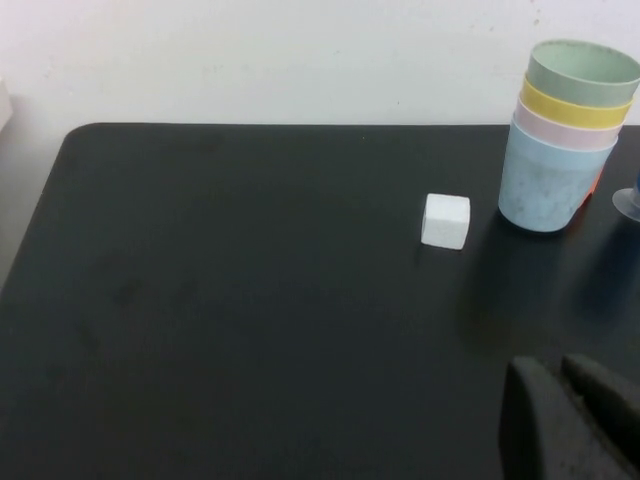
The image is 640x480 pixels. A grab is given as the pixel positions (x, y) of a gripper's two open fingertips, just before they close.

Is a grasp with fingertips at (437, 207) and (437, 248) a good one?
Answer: Yes

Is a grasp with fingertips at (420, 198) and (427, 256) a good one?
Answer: Yes

